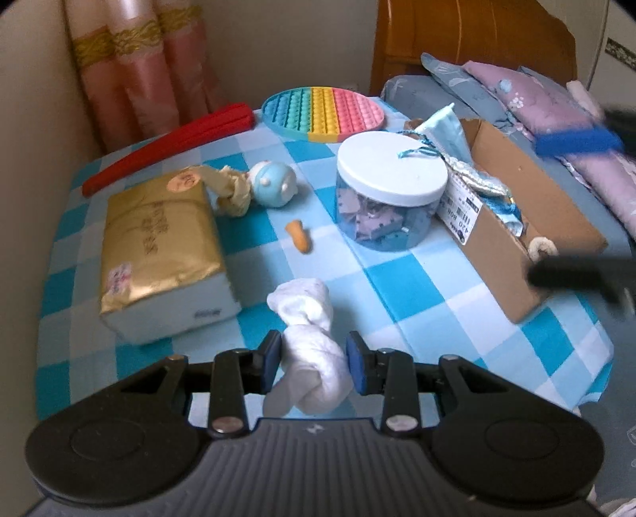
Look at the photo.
Need depth of the point at (227, 421) from the camera.
6.0 centimeters.

Is the point at (489, 60) nearer than 200 centimeters to the camera or not? (yes/no)
Yes.

depth check: the point at (415, 22) beyond the point at (310, 340)? (yes/no)
Yes.

Is the point at (188, 268) more remote from the camera than the point at (512, 155)? (yes/no)
No.

Find the distance between the point at (310, 340) and the point at (227, 421).
8.1 centimeters.

